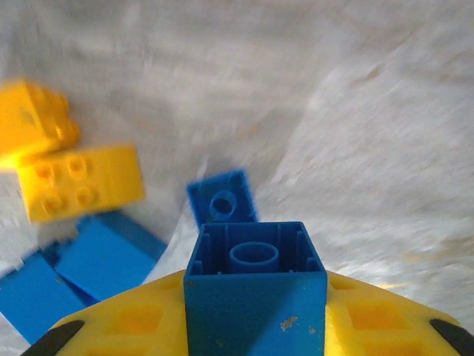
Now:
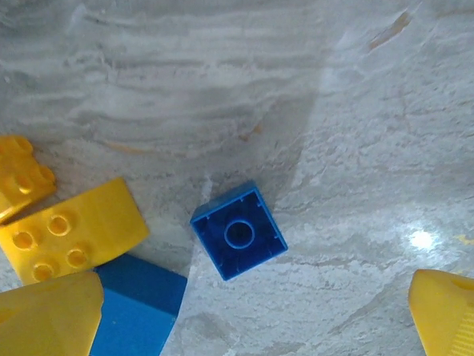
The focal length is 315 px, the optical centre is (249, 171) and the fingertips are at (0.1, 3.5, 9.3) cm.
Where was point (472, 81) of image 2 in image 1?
[425, 127]
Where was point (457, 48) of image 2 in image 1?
[415, 100]
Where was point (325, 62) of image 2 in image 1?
[314, 90]
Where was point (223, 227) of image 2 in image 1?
[210, 198]
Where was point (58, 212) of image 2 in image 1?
[78, 158]
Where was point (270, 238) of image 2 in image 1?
[245, 217]
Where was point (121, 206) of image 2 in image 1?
[129, 166]
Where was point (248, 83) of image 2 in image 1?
[252, 92]
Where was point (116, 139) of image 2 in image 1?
[137, 113]
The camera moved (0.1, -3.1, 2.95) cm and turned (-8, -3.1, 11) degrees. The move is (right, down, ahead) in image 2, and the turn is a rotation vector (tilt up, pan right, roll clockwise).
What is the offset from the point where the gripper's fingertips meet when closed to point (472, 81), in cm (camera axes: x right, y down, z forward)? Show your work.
In image 1: (425, 127)
Lens distortion: small
Corrected for the turn = (425, 127) rotated by (8, 3.1, -11) degrees = (438, 42)
Disparity in y = 42 - 81 = -39 px
Pixels from centre = 42 - 171 = -129 px
Depth = (focal length · move down - pixels from centre · move ahead) / disparity = (315 · (-3.1) - (-129) · 2.95) / (-39) = (-976.5 - (-380.55)) / (-39) = -595.95 / (-39) = 15.3 cm
Right of the camera ≈ 11.0 cm
Down from the camera ≈ -4.4 cm
From the fingertips = (right, down, depth) - fingertips = (11.0, -4.4, 15.3) - (0.1, 3.5, 9.3) = (10.9, -7.9, 6.0) cm
Would the fingertips close on that exact spot? no
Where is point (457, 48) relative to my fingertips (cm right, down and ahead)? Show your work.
In image 1: (415, 100)
Lens distortion: small
Corrected for the turn = (415, 100) rotated by (8, 3.1, -11) degrees = (424, 14)
Disparity in y = 14 - 48 = -34 px
Pixels from centre = 14 - 171 = -157 px
Depth = (focal length · move down - pixels from centre · move ahead) / disparity = (315 · (-3.1) - (-157) · 2.95) / (-34) = (-976.5 - (-463.15)) / (-34) = -513.35 / (-34) = 15.1 cm
Right of the camera ≈ 10.1 cm
Down from the camera ≈ -6.0 cm
From the fingertips = (right, down, depth) - fingertips = (10.1, -6.0, 15.1) - (0.1, 3.5, 9.3) = (10.0, -9.5, 5.8) cm
Would the fingertips close on that exact spot? no
